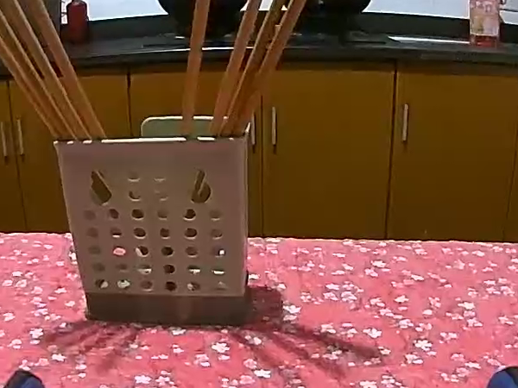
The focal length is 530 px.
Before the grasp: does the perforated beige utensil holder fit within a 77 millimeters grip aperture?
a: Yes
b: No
b
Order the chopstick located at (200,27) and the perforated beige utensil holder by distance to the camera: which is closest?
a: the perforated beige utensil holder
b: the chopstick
b
